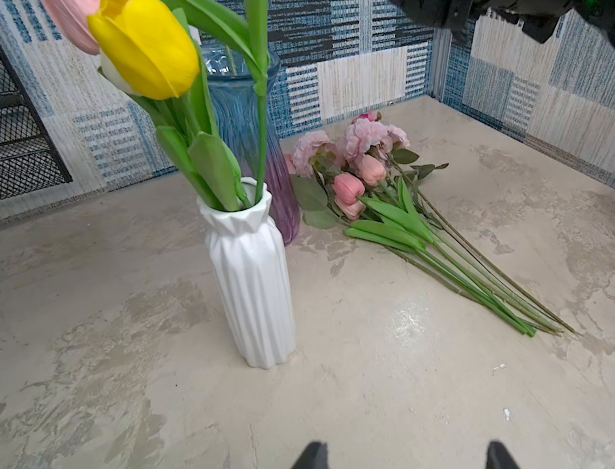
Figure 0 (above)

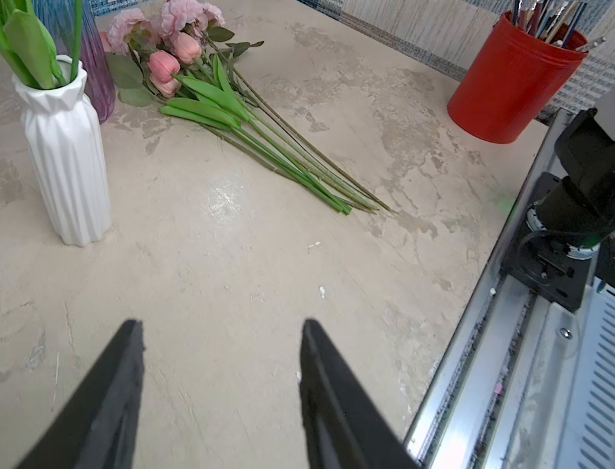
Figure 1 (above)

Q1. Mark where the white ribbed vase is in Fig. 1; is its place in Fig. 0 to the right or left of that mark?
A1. right

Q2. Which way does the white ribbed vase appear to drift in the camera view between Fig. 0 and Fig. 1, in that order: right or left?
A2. left

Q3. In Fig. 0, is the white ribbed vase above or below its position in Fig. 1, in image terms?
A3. below

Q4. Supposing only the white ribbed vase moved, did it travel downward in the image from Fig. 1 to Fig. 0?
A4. yes

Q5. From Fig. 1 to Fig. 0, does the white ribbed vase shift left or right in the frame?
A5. right

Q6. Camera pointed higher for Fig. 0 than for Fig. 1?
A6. yes

